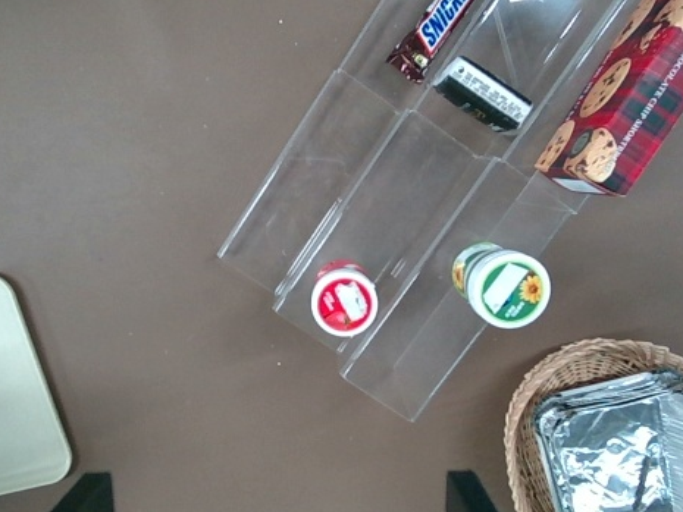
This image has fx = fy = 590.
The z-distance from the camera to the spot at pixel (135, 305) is 62.2 cm.
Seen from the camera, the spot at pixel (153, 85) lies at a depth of 58.7 cm.
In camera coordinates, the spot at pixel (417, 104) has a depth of 60.0 cm.
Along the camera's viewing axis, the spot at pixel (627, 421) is 58.4 cm out.
